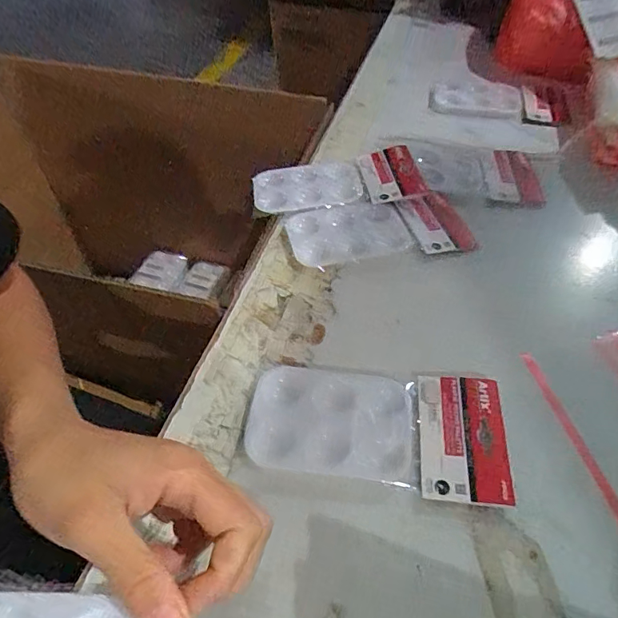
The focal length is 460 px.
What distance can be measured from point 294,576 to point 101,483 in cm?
16.4

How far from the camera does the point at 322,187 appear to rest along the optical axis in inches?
21.14

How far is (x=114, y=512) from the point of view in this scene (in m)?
0.187

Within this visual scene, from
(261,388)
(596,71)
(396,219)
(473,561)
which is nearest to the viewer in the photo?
(473,561)

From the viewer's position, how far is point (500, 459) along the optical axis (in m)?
0.332

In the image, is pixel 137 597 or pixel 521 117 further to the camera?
pixel 521 117

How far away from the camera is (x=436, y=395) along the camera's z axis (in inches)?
14.39

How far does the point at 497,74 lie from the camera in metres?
0.934

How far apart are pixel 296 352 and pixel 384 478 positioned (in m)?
0.133

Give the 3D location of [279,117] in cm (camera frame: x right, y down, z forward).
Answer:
(-4.5, -29.1, 71.2)

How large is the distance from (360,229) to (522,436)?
0.845 feet

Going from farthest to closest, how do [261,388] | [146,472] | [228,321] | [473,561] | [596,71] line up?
[596,71], [228,321], [261,388], [473,561], [146,472]

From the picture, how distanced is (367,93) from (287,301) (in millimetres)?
438

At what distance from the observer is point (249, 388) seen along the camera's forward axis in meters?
0.384

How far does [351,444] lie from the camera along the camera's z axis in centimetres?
33.9

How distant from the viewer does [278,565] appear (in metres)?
0.298

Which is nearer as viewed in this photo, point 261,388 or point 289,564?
point 289,564

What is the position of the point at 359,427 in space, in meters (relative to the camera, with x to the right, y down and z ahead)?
(0.038, 0.090, 0.348)

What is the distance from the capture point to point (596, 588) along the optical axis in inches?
11.19

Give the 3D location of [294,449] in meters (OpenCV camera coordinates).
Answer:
(-0.011, 0.105, 0.340)

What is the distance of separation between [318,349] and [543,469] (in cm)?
19.8

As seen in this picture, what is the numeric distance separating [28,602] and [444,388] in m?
0.293

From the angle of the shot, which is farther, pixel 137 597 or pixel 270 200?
pixel 270 200
